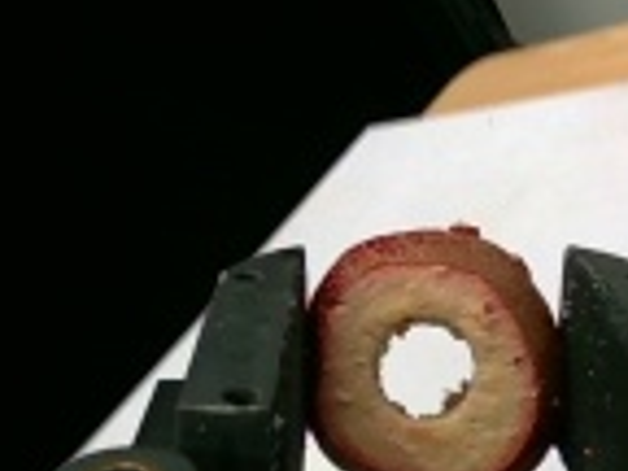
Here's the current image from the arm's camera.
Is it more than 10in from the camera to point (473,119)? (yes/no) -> Yes
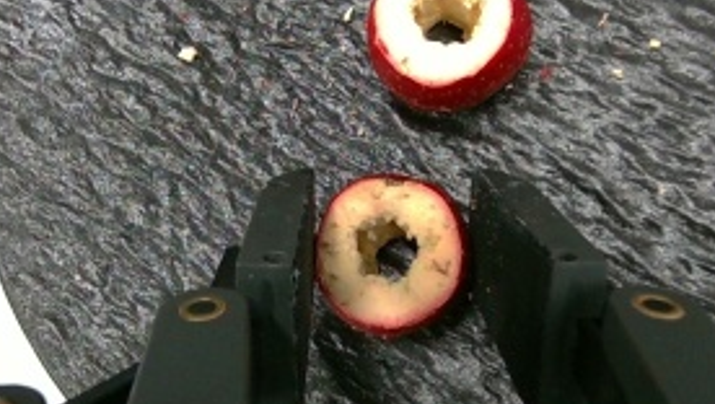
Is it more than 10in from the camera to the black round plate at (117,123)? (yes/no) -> No
